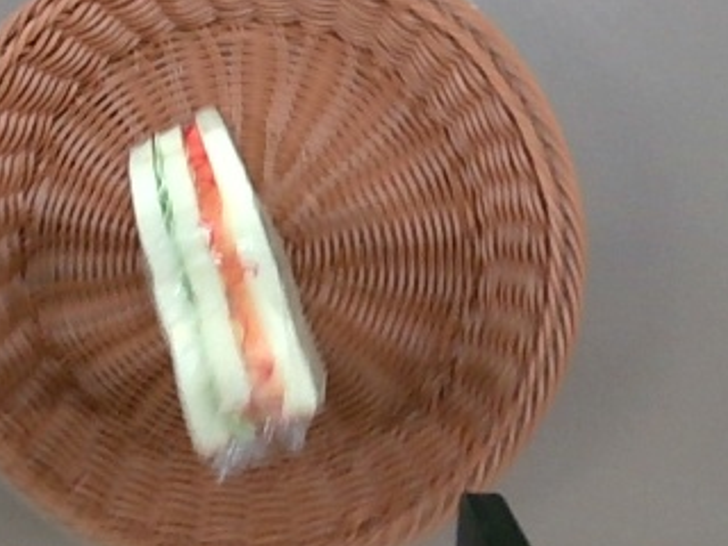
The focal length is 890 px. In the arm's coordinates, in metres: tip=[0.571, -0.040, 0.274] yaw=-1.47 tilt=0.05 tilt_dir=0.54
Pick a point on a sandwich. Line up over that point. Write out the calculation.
Sandwich: at (224, 299)
Going straight down, the gripper lands at: (245, 305)
Gap right in the picture: about -0.009 m
Gap up in the picture: about 0.001 m
Picture right, in the arm's axes = (cos(yaw), sin(yaw)) = (cos(-1.47), sin(-1.47)) = (0.101, -0.995)
Picture up, in the arm's axes = (-sin(yaw), cos(yaw)) = (0.995, 0.101)
Move = gap right * picture right + gap up * picture up = -0.009 * (0.101, -0.995) + 0.001 * (0.995, 0.101) = (0.000, 0.009) m
Goal = tip + move = (0.571, -0.040) + (0.000, 0.009) = (0.571, -0.031) m
Distance to move = sqrt(0.000^2 + 0.009^2) = 0.009 m
Lined up already (within 0.02 m)? 0.009 < 0.02, so yes
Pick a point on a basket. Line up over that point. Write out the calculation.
Basket: at (447, 155)
Going straight down, the gripper lands at: (245, 305)
Gap right in the picture: about 0.092 m
Gap up in the picture: about 0.051 m
Picture right, in the arm's axes = (cos(yaw), sin(yaw)) = (cos(-1.47), sin(-1.47)) = (0.101, -0.995)
Picture up, in the arm's axes = (-sin(yaw), cos(yaw)) = (0.995, 0.101)
Move = gap right * picture right + gap up * picture up = 0.092 * (0.101, -0.995) + 0.051 * (0.995, 0.101) = (0.060, -0.086) m
Goal = tip + move = (0.571, -0.040) + (0.060, -0.086) = (0.631, -0.126) m
Distance to move = sqrt(0.060^2 + (-0.086)^2) = 0.105 m
Lined up already (within 0.02 m)? 0.105 >= 0.02, so no
